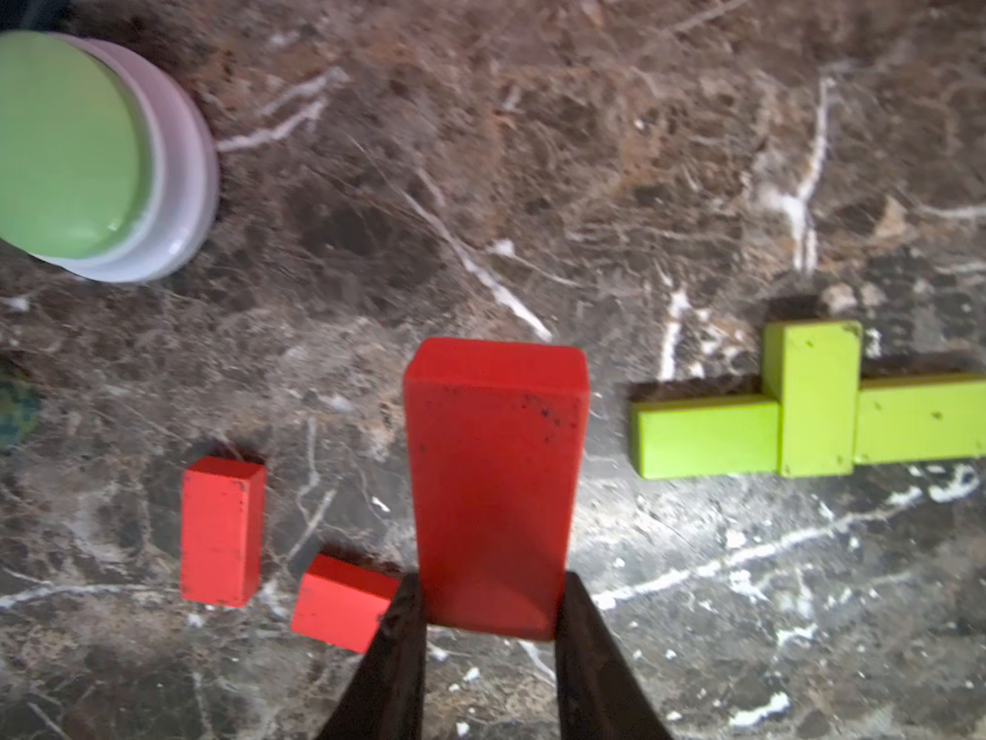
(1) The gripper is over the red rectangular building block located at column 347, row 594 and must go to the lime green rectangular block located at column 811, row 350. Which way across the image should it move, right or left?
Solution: right
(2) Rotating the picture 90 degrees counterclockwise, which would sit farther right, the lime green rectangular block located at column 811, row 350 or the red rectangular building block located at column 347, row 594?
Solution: the red rectangular building block
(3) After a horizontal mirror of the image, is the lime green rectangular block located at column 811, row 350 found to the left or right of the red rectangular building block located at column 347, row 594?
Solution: left
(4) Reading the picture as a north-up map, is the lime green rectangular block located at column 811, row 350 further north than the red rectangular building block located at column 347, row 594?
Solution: yes
